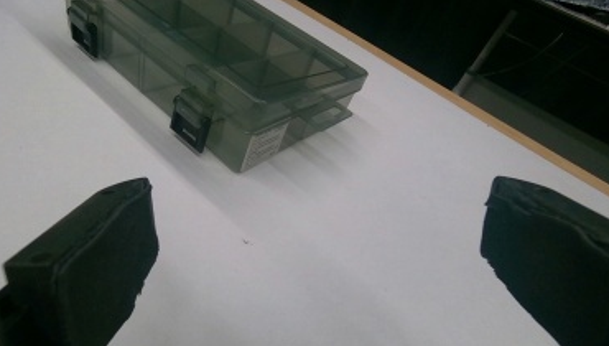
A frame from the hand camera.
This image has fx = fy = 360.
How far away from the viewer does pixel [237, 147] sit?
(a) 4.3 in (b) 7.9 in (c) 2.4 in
b

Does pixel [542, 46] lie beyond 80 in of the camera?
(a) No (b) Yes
a

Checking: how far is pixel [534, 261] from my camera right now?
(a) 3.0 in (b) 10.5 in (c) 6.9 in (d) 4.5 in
a

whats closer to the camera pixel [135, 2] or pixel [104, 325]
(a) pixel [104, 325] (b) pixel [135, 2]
a

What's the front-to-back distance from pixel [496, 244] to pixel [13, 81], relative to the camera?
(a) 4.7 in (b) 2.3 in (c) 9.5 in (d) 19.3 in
a

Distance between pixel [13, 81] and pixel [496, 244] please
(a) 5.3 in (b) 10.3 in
b

